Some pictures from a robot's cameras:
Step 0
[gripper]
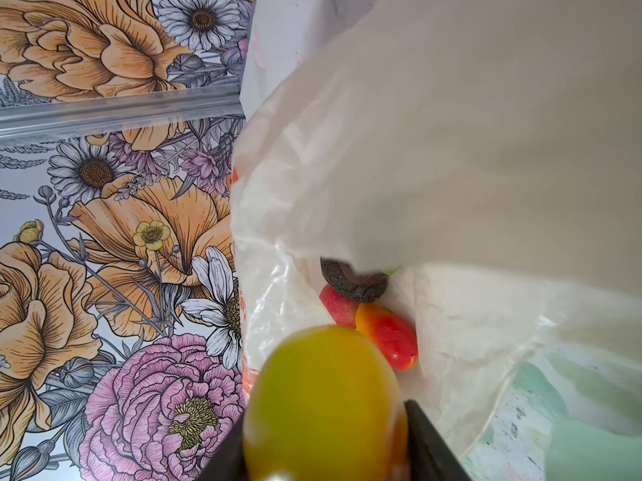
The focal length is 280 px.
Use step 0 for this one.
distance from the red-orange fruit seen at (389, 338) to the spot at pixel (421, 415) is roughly 0.19 metres
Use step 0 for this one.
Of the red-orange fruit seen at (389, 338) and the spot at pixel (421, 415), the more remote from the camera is the red-orange fruit seen at (389, 338).
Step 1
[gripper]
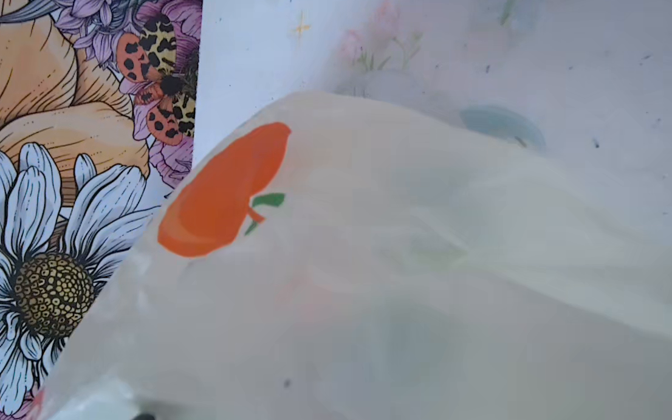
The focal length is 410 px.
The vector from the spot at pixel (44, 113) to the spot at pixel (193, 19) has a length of 0.21 metres.
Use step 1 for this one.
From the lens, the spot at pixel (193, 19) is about 0.56 metres away.
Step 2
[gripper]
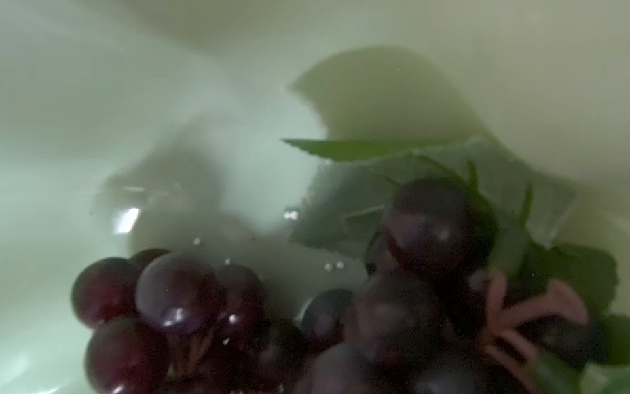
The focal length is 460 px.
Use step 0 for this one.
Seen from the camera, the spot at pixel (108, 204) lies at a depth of 0.57 metres.
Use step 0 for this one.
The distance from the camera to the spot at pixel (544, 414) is 0.17 metres.
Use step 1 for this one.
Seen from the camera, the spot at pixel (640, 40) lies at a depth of 0.18 metres.
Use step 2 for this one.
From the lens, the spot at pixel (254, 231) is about 0.13 metres away.
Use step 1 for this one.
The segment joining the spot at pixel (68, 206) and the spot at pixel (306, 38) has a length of 0.35 metres.
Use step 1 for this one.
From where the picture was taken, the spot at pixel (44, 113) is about 0.48 metres away.
